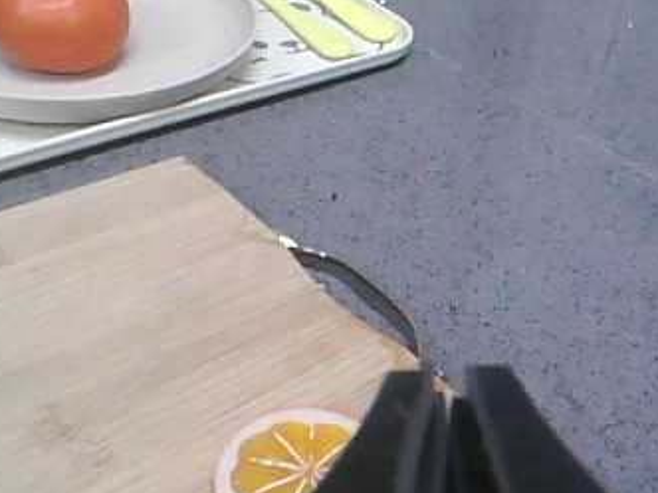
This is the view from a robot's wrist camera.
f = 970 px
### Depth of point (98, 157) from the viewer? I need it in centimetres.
49.5 cm.

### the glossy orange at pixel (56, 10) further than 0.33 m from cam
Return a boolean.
True

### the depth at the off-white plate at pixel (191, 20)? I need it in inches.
24.0 in.

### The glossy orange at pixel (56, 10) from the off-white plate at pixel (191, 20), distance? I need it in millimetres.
120 mm.

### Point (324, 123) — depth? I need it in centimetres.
53.2 cm.

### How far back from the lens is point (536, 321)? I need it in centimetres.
41.5 cm.

